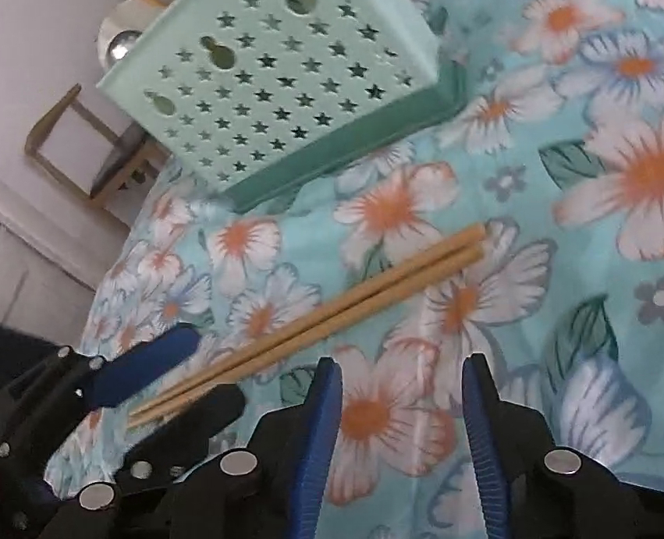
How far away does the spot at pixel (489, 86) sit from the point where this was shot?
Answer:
22.5 cm
